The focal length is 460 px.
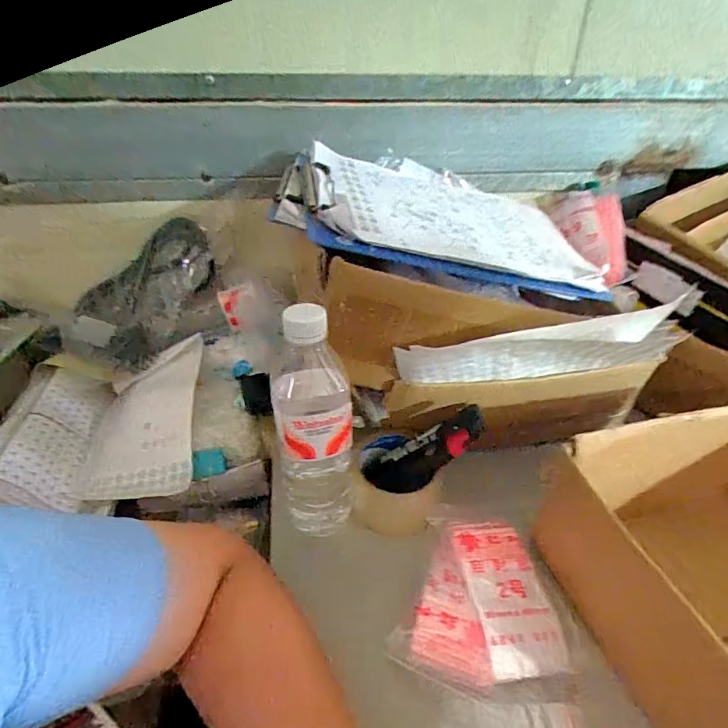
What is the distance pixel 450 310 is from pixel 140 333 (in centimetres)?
42.1

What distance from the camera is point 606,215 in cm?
57.0

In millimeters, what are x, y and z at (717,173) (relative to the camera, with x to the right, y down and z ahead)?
(494, -266, 636)

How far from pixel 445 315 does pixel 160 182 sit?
1.453 feet

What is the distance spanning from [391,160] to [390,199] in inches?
5.74

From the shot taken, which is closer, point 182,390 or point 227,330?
point 182,390

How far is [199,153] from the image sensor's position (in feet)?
1.942

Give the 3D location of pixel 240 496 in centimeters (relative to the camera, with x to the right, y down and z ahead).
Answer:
(-14.4, 15.4, 53.0)

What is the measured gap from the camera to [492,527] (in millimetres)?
418

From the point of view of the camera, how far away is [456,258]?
41.1 centimetres

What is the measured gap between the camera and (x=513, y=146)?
611 millimetres

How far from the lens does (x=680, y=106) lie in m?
0.596

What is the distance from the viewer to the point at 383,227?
42.2 centimetres

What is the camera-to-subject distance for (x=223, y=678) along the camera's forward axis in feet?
0.997

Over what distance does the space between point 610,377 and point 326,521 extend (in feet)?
1.067

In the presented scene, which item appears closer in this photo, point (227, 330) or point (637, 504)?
point (637, 504)

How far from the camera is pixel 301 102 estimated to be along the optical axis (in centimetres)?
57.5

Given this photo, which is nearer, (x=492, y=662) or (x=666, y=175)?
(x=492, y=662)

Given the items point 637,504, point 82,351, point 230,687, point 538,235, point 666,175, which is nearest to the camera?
point 230,687

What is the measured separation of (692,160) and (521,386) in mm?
481

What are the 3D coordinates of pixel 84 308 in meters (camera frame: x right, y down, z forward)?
(-0.368, -0.073, 0.599)

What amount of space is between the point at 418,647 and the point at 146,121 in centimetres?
66.1

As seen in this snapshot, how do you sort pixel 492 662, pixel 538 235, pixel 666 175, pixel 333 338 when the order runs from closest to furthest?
pixel 492 662 → pixel 333 338 → pixel 538 235 → pixel 666 175
